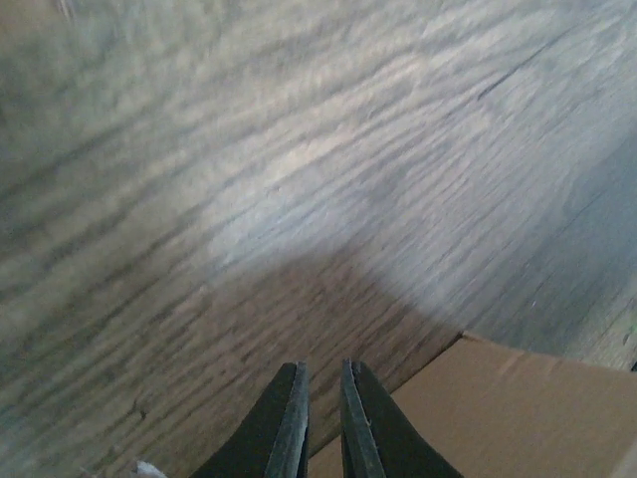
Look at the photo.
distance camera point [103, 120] 9.8cm
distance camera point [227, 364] 13.1cm
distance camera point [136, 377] 11.5cm
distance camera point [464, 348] 18.7cm
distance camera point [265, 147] 12.3cm
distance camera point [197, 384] 12.6cm
